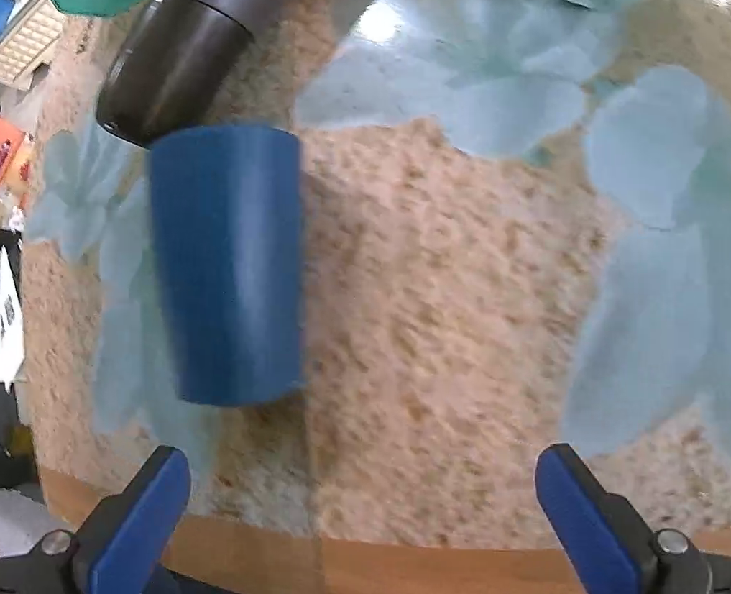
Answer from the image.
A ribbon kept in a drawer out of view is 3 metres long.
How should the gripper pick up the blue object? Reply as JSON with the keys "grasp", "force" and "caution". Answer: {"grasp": "close the jaws on its two long sides, near the middle", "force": "gentle but firm", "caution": "avoid knocking the dark object touching its end"}
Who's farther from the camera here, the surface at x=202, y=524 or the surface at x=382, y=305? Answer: the surface at x=202, y=524
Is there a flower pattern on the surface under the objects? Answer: Yes, with pale blue flowers.
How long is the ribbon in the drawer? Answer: The ribbon in the drawer is 3 metres long.
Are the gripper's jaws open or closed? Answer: The gripper's jaws are open.
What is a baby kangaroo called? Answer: A joey.
